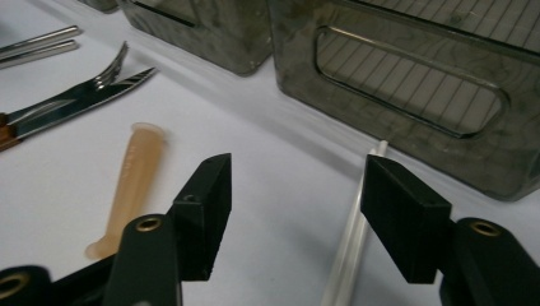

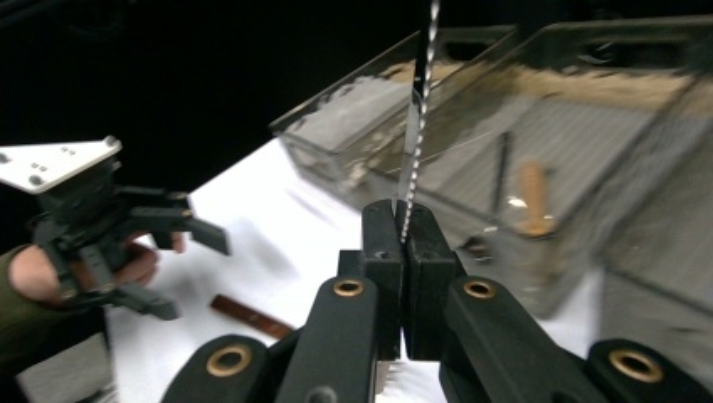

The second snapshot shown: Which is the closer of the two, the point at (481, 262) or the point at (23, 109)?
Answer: the point at (481, 262)
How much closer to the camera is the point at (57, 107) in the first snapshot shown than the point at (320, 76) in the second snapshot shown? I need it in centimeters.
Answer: 96.9 cm
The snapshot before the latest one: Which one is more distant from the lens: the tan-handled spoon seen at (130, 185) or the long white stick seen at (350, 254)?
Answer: the tan-handled spoon
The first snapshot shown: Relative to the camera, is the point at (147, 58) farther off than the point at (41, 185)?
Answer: yes
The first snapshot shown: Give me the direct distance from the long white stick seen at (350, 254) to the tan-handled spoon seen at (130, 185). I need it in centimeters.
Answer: about 12.4 cm
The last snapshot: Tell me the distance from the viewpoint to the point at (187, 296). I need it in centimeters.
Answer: about 36.9 cm
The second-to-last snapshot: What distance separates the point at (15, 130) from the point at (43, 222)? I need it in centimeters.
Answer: about 8.2 cm
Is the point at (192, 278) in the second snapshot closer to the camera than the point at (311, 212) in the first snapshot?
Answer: no
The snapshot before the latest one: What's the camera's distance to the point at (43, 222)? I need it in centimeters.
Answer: about 16.2 cm
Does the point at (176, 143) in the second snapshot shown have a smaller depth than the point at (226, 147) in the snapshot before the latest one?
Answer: no
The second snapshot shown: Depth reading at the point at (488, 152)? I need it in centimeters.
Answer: about 36.8 cm
